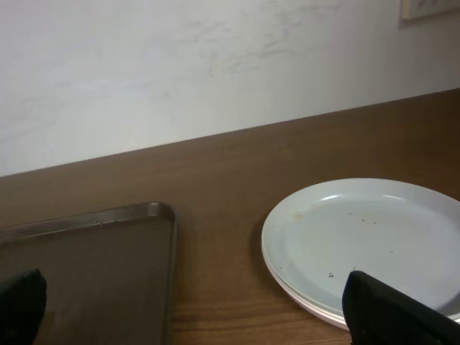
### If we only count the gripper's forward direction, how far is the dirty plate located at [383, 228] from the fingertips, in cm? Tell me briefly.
18.8 cm forward.

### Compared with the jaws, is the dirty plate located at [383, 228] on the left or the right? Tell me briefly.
Right, that's it.

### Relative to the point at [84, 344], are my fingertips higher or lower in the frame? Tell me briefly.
In the frame, the fingertips appear higher than the point at [84, 344].

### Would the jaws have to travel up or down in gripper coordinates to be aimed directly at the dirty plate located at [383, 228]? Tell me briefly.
It's down.

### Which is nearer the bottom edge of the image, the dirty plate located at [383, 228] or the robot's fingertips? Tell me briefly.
The robot's fingertips are closer to the bottom edge than the dirty plate located at [383, 228].

